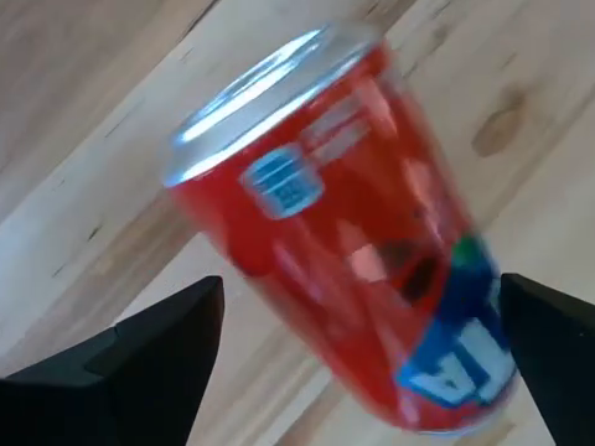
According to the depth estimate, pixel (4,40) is 0.112 meters from the camera.
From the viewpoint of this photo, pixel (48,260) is 0.129 meters away.
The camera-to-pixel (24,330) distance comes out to 0.132 meters.
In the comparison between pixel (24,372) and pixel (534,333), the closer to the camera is pixel (24,372).
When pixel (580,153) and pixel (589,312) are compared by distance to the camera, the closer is pixel (589,312).
